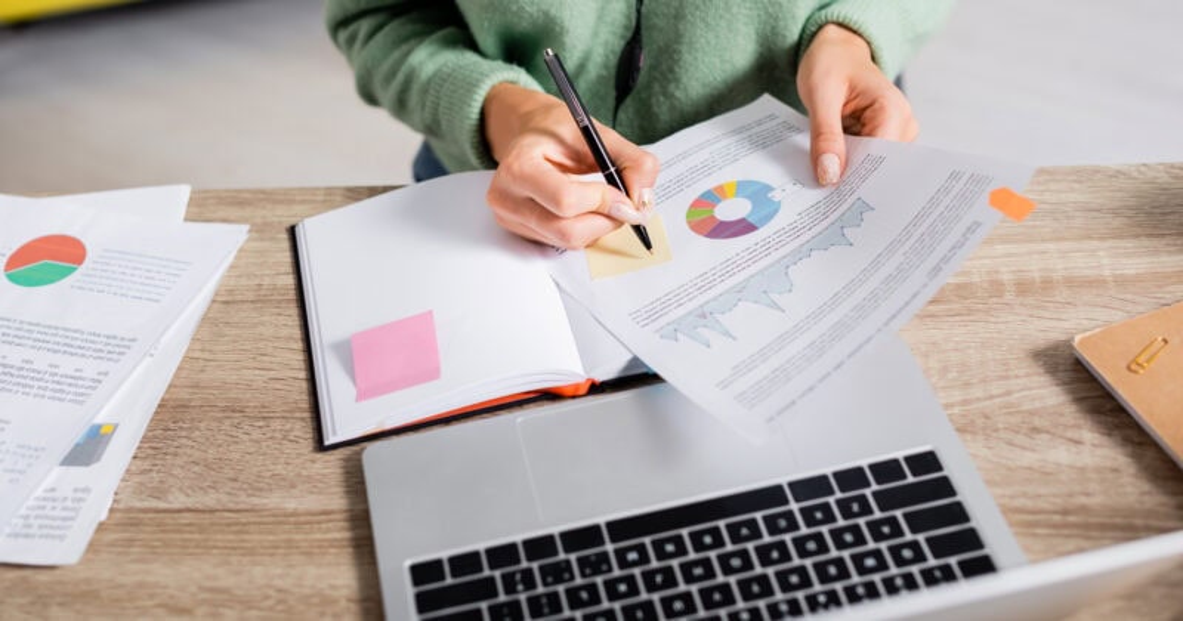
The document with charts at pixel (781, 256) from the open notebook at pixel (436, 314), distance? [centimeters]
20.9cm

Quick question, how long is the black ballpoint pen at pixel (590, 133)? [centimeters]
14.5cm

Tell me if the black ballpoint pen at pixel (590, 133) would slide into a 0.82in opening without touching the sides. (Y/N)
Y

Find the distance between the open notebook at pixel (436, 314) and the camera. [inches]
29.8in

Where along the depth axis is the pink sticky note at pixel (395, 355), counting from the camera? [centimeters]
74.1cm

